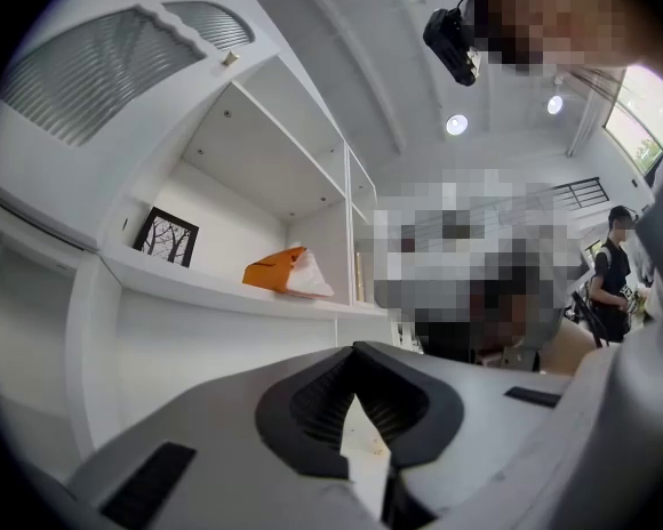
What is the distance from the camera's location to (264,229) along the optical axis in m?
0.504

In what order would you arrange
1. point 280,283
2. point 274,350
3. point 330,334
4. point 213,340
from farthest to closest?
point 330,334
point 274,350
point 213,340
point 280,283

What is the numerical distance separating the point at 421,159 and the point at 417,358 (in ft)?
17.012

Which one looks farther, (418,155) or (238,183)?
(418,155)

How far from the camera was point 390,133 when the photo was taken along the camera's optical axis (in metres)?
3.317

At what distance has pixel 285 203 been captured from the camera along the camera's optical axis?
48.8 cm

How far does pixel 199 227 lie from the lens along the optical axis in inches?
13.35

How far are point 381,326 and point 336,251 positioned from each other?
1.119ft

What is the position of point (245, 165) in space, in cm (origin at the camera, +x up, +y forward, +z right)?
(23.4, 35.0, -20.5)

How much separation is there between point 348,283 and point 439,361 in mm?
319

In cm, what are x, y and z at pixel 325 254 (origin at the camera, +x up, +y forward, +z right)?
(2.9, 45.3, -1.7)

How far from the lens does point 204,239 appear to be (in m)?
0.346

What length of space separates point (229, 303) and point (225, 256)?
7.14 inches

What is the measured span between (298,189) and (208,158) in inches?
9.29

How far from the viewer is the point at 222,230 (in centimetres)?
38.9

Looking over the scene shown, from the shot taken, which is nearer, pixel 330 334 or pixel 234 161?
pixel 234 161

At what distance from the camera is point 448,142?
322.7 cm

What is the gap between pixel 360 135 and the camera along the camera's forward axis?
11.258ft

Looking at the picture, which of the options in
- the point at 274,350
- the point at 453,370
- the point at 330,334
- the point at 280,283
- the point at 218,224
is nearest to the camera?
the point at 453,370

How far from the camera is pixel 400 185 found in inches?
154.05

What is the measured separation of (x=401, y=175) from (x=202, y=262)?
482.3cm

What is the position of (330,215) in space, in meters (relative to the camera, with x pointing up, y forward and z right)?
(0.144, 0.484, -0.002)

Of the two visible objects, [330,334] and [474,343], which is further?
[330,334]
